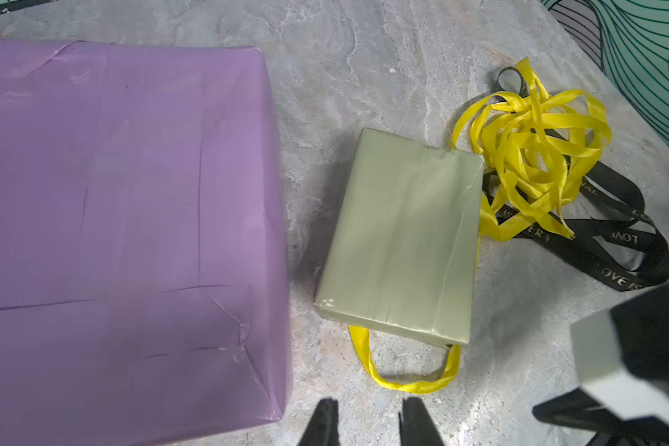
> The purple box located at (x=112, y=278) sideways from the fingers: how far?
[A] right: 5.4 in
[B] left: 5.4 in
[B]
> In the photo, does the olive-green box located at (x=400, y=266) appear to the left of the hand?
[A] No
[B] Yes
[A]
> How far should I advance the hand so its fingertips are level with the purple box located at (x=112, y=278)?
[A] 4.9 in
[B] 7.9 in
[C] 3.0 in
[D] 1.8 in
[C]
